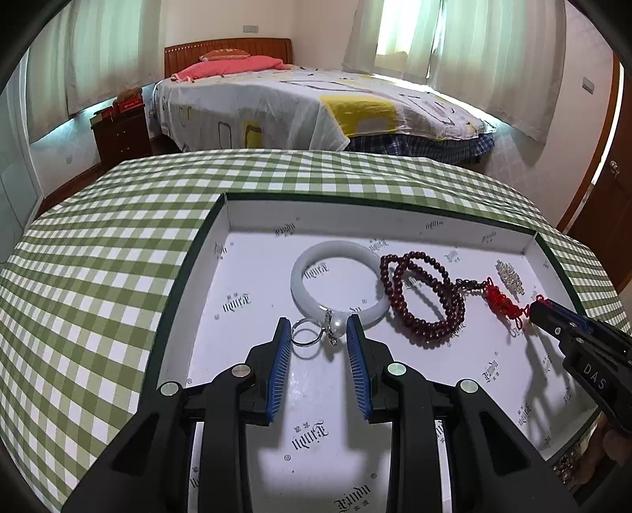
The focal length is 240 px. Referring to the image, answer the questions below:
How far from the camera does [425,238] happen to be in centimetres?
20.2

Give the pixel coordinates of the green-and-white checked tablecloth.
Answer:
(99, 276)

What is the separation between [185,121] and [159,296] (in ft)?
3.738

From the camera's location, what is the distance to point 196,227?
0.642ft

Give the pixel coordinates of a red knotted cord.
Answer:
(502, 302)

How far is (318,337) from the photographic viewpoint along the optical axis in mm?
136

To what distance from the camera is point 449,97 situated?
1.146 meters

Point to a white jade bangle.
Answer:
(297, 282)

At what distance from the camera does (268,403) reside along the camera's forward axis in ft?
0.222

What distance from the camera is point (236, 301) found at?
0.148m

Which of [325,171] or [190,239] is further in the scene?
[325,171]

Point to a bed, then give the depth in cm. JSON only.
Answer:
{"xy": [277, 103], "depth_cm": 42.4}

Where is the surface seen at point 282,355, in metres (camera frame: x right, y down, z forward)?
(-0.015, 0.038, 0.095)

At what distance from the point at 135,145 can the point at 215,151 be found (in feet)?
5.629

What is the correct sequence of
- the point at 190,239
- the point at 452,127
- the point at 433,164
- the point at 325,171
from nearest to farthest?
the point at 190,239, the point at 325,171, the point at 433,164, the point at 452,127

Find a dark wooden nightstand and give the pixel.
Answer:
[121, 134]

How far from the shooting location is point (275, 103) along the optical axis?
42.8 cm

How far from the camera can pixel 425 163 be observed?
37.3 cm

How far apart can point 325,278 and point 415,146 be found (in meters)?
0.623

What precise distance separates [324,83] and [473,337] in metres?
0.748

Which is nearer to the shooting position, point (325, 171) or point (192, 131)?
point (325, 171)

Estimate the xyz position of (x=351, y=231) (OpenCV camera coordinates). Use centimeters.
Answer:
(2.6, -2.6, 19.6)

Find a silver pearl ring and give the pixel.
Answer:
(312, 334)
